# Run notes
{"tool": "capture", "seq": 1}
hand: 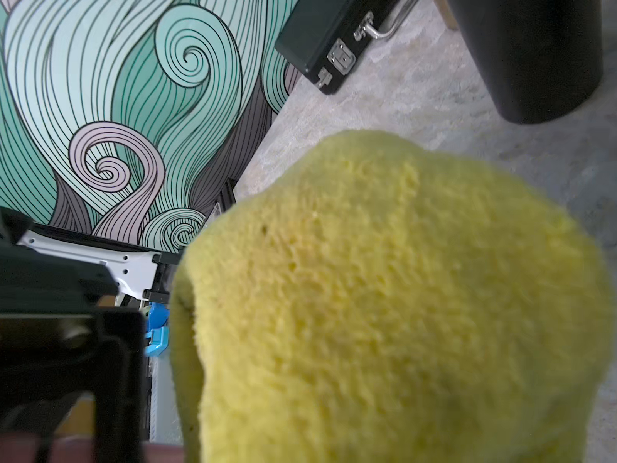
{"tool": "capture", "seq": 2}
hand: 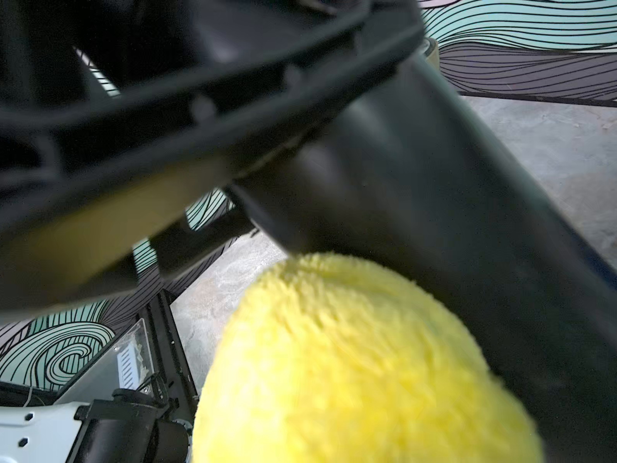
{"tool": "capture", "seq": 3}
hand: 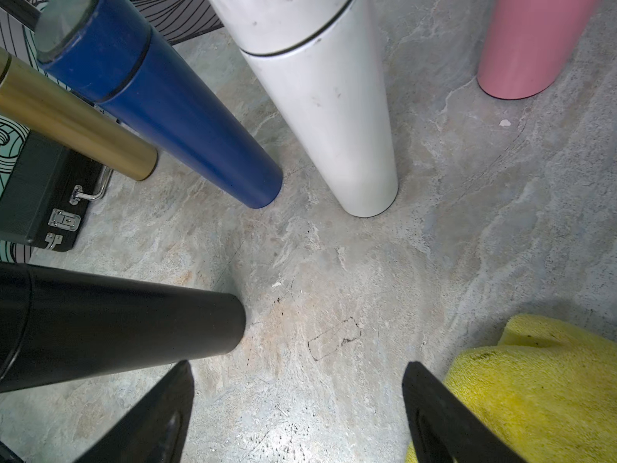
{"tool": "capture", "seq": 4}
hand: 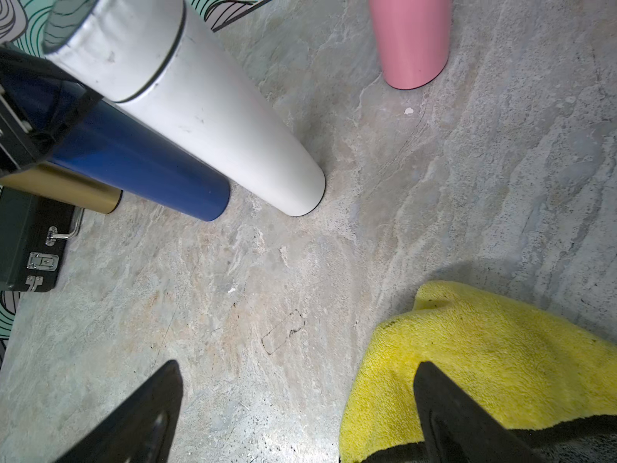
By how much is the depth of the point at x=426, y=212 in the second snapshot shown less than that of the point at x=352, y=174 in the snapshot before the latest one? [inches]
5.3 inches.
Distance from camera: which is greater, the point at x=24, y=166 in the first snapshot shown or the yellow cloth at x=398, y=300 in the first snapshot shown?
The point at x=24, y=166 in the first snapshot shown.
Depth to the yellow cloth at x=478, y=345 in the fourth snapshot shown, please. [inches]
About 6.8 inches.
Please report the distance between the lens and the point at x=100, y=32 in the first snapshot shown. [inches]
About 16.8 inches.
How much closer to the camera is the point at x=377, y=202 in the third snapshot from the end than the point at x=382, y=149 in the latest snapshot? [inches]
8.5 inches.
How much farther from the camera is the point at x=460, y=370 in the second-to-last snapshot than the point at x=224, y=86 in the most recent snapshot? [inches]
1.7 inches.
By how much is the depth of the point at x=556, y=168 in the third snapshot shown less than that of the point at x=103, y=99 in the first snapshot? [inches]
9.8 inches.
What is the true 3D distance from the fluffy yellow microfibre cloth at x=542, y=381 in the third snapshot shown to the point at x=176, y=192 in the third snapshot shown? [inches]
About 17.5 inches.
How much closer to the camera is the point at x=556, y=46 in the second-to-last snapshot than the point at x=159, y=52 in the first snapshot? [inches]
10.4 inches.
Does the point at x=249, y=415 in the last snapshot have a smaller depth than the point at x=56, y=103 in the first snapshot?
Yes.
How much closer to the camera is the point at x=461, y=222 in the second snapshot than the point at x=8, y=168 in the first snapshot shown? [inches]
16.6 inches.
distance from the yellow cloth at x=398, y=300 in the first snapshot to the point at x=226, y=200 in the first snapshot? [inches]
About 26.0 inches.
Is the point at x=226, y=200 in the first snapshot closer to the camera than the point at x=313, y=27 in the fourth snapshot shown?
No.
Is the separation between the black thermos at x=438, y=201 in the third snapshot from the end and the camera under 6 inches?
Yes.
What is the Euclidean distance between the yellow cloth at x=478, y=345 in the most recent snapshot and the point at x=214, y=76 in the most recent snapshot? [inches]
About 8.6 inches.
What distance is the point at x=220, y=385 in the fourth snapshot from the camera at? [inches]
About 11.5 inches.
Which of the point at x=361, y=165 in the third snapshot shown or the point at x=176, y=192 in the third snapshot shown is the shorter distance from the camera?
The point at x=361, y=165 in the third snapshot shown.
